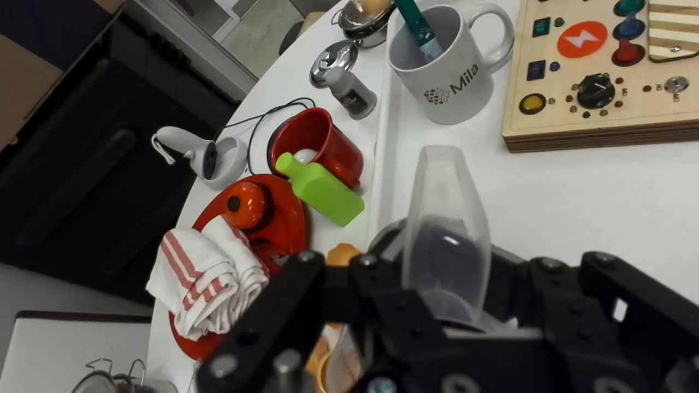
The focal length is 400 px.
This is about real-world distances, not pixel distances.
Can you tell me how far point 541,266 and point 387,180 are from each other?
34.5 cm

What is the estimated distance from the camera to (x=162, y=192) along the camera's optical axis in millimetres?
1064

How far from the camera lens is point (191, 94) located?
3.343 feet

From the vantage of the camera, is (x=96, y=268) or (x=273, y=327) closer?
(x=273, y=327)

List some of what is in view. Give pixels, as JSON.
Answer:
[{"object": "translucent strip", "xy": [448, 239]}]

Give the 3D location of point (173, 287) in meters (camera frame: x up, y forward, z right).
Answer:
(-0.121, 0.532, -0.232)

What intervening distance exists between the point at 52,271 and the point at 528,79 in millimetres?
1222

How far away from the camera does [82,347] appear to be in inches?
31.68

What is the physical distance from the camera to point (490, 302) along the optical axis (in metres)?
0.143

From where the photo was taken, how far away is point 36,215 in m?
0.955

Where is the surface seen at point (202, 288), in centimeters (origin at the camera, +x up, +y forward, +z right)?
(-11.0, 48.0, -17.5)

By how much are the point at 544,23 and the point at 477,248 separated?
371 mm

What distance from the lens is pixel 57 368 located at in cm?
76.7

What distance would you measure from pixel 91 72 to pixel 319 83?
517mm

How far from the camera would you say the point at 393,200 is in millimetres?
459

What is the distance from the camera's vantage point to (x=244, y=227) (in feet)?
1.851

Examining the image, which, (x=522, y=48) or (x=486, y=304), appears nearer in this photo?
(x=486, y=304)

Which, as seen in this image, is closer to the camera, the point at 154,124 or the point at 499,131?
the point at 499,131
